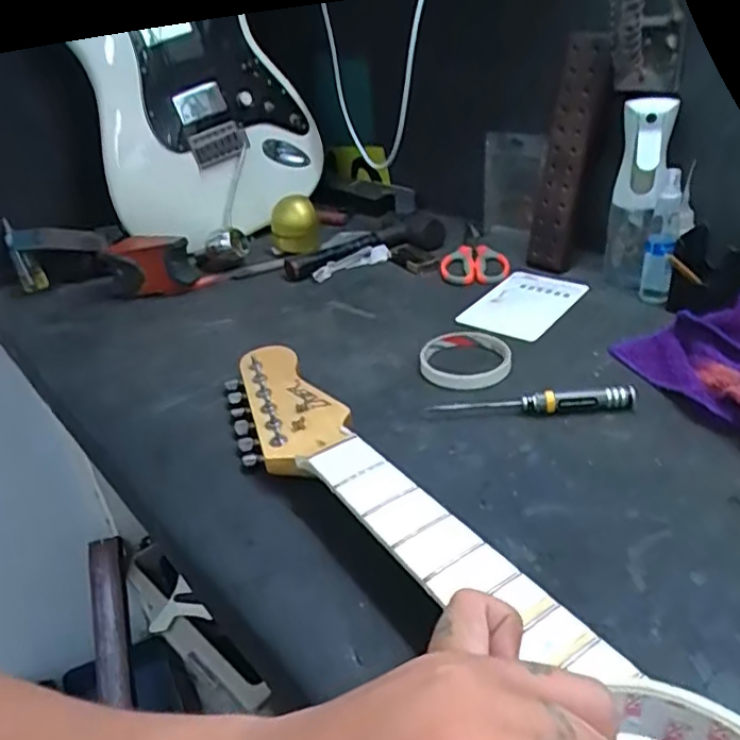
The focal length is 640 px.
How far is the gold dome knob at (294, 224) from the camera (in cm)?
87.7
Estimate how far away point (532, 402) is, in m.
0.526
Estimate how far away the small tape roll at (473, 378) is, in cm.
60.1
